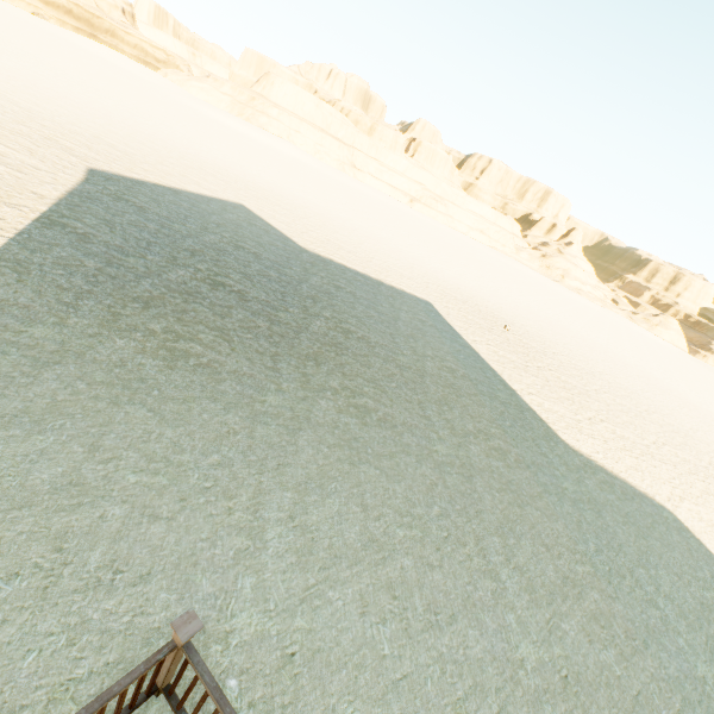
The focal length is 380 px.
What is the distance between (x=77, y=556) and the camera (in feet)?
11.9

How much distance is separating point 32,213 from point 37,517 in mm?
8196

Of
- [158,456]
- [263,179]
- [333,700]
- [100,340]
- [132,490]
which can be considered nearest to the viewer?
[333,700]

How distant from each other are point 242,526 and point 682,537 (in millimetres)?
11135

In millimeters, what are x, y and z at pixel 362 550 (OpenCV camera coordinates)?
(73, 2606, 5104)

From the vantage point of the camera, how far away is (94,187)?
11.8m

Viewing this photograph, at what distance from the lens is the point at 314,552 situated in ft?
15.6

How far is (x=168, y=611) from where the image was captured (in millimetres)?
3581

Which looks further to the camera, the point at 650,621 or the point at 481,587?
the point at 650,621

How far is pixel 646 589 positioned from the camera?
7.16 meters

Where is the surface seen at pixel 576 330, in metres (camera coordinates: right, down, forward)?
(20.19, -2.45, 35.15)

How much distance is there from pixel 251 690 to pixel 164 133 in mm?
30686

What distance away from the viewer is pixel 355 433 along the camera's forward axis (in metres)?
7.19

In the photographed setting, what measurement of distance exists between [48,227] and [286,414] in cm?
710

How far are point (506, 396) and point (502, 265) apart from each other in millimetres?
56080

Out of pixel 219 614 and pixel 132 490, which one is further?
pixel 132 490

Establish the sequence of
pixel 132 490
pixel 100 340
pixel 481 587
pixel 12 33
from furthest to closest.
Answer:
pixel 12 33, pixel 100 340, pixel 481 587, pixel 132 490

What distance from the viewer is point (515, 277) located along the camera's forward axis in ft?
178

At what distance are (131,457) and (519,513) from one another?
6782mm

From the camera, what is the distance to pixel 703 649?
255 inches

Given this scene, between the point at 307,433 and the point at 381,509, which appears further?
the point at 307,433

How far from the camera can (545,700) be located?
14.7 ft

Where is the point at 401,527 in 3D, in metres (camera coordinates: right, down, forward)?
(0.68, 2.59, 5.75)
